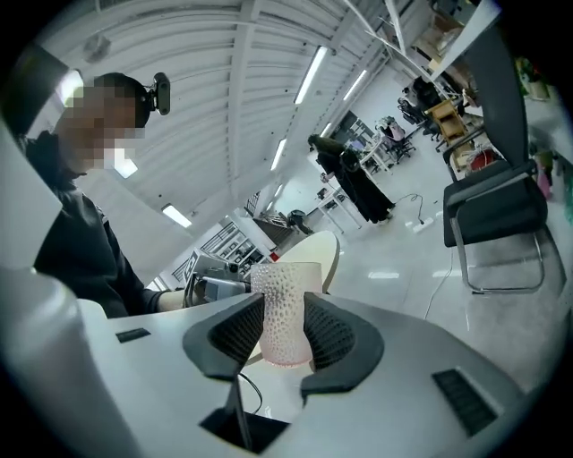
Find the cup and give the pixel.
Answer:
[285,313]

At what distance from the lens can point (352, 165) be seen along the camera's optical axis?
1.572 m

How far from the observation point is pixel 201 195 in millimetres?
3160

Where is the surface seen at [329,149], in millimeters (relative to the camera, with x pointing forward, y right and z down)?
(1633, 610, -1017)

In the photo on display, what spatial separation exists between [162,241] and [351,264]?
174.59 inches

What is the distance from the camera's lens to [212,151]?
2353 mm

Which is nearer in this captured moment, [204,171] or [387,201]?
[387,201]

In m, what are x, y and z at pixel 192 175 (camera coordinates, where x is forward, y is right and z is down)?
(2.391, -1.904, -1.021)

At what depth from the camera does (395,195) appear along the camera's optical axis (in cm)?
200.2

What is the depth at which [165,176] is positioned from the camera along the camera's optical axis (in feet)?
6.026

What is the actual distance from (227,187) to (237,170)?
31.05 inches

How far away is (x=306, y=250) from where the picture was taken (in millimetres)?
863

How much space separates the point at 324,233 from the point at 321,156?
1348mm

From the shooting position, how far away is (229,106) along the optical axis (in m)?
1.680

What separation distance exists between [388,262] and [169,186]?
355.0 centimetres

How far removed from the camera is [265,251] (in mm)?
4556
